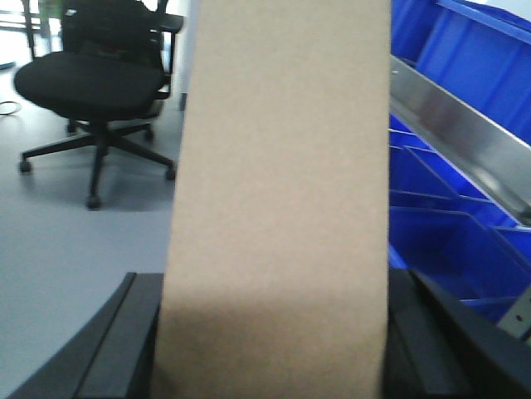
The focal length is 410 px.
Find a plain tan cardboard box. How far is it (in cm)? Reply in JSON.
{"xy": [281, 191], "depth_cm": 8.6}
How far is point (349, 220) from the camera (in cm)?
8.5
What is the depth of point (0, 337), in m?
1.105
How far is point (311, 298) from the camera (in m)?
0.082
